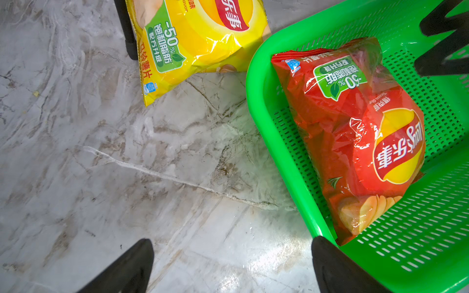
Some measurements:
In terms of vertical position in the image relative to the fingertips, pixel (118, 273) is further down.
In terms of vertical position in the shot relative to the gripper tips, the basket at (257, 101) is further up.
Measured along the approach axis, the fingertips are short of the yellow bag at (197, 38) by 15.9 cm.
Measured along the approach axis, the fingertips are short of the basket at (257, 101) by 10.0 cm.
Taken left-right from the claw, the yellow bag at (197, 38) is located 3.8 cm to the left.
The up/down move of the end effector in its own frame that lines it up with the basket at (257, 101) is 5.8 cm up.
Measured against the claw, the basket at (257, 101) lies right.
